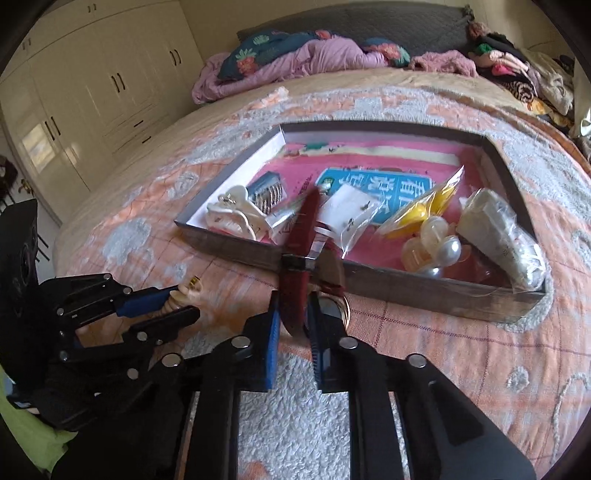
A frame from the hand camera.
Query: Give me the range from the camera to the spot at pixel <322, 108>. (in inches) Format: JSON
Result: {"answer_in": 17.8}
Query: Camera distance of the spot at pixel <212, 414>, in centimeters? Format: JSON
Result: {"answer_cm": 4.5}
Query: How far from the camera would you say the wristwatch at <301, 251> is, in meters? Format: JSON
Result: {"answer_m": 0.091}
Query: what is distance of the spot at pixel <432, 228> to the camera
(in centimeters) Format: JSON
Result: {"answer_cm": 11.5}
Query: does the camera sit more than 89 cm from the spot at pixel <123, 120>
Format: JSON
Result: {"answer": true}
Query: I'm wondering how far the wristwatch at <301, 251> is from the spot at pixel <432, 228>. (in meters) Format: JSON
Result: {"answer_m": 0.083}
